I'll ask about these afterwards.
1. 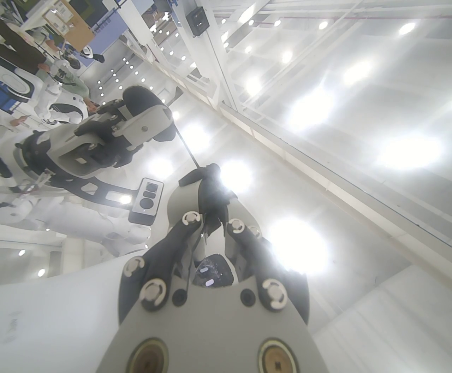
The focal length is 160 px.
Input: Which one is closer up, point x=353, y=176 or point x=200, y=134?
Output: The nearer one is point x=353, y=176.
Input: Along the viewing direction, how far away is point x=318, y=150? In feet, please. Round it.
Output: It's about 14 feet away.
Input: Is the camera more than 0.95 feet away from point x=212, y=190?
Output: no
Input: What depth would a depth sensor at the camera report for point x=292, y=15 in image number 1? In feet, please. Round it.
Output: 16 feet from the camera.
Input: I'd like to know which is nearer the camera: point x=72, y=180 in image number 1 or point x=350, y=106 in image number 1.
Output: Point x=72, y=180 in image number 1 is closer to the camera.
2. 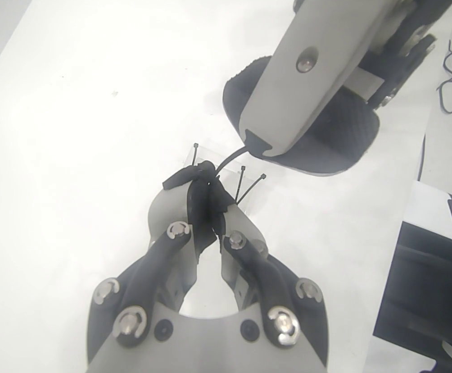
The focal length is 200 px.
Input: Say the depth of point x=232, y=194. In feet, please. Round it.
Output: I'd say 1 foot.
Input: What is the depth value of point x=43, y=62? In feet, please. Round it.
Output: It's roughly 1 foot from the lens.
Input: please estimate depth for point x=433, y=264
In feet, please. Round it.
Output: Its depth is about 2 feet.
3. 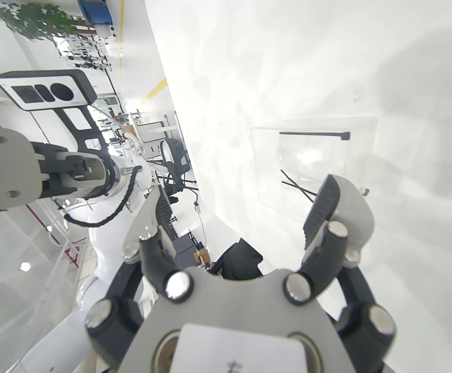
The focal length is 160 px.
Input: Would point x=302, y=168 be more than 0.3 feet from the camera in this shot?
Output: yes
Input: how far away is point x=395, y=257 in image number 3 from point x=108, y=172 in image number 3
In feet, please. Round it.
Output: Straight line: 1 foot.
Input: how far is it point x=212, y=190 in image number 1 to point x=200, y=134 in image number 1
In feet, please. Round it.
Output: Roughly 20 feet.
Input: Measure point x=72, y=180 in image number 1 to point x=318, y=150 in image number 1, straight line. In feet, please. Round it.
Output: That's roughly 17 feet.
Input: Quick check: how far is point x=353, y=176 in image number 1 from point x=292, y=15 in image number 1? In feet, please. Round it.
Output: It's about 17 feet.
